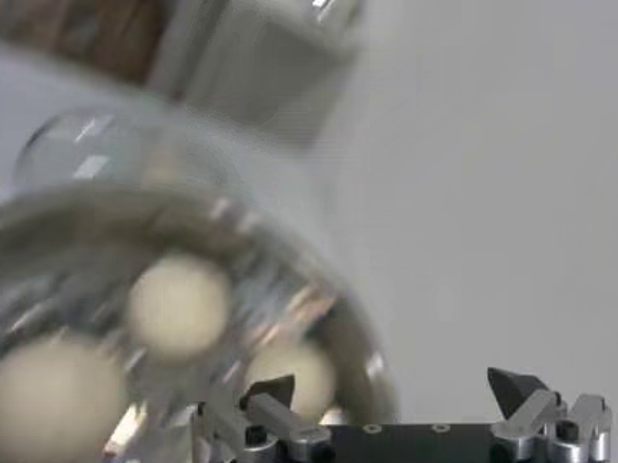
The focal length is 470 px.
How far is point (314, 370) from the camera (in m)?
0.38
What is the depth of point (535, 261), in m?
0.54
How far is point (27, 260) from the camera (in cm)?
31.7
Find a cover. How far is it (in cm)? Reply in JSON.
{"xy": [98, 145], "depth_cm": 63.0}
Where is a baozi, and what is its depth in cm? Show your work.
Position in the image: (179, 304)
Edge pixels: (150, 348), (210, 264)
Apparent size = sqrt((210 - 150)^2 + (348 - 264)^2) = 103 px
Actual size ≈ 8.0 cm
Depth = focal length * actual size / apparent size = 470 * 8.0 / 103 = 36.5 cm
